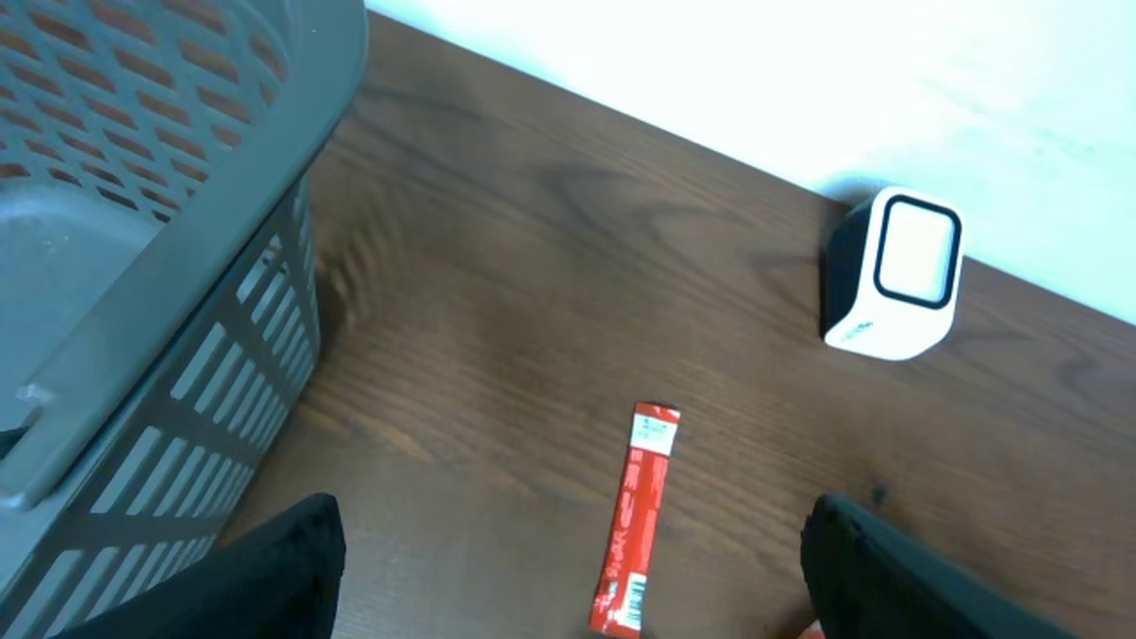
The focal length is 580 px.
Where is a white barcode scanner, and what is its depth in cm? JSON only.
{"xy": [893, 256], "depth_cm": 45.4}
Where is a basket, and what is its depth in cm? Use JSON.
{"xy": [174, 98], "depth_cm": 24.8}
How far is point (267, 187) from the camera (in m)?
0.14
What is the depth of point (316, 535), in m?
0.09
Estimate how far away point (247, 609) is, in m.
0.07
